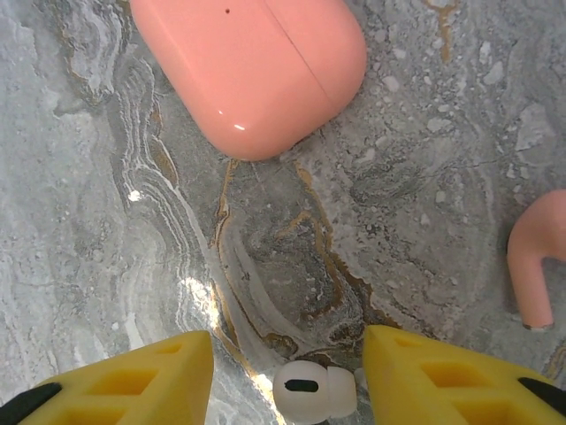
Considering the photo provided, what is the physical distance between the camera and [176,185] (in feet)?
0.34

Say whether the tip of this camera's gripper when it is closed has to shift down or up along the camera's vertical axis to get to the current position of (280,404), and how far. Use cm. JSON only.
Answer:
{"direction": "down", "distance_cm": 1.8}

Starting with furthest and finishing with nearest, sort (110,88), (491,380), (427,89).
(110,88), (427,89), (491,380)

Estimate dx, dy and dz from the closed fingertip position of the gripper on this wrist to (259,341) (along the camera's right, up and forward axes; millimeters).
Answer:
(-8, -3, 9)

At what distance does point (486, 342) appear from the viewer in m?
0.09

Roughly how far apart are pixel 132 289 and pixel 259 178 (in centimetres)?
5.6

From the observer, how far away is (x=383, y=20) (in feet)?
0.29

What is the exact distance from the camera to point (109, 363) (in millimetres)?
72

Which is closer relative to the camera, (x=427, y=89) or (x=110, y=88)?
(x=427, y=89)

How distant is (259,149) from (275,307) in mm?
46

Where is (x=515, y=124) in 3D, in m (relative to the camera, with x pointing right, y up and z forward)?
(0.056, 0.021, 0.083)

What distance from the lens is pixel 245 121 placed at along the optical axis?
7.9cm

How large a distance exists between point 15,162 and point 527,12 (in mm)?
158

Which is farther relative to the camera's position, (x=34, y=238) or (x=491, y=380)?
(x=34, y=238)

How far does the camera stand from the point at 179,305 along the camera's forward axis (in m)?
0.11

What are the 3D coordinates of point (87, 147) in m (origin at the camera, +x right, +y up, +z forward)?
(-0.064, 0.021, 0.111)

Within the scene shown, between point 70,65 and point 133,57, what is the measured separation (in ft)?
0.08

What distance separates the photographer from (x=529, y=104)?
0.269 ft

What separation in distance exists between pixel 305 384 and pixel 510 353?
0.05 m

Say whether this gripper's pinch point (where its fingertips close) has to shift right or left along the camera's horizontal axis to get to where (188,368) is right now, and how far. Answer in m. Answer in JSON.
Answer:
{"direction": "left", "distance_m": 0.022}

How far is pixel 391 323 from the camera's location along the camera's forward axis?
93mm

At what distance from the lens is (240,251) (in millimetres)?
102

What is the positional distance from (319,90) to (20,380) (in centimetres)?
14.5

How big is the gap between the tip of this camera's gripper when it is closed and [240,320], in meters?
0.02

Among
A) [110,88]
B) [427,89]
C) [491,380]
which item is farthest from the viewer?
[110,88]

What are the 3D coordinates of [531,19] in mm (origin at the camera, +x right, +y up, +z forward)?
(58, 46, 81)

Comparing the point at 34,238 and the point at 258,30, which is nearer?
the point at 258,30
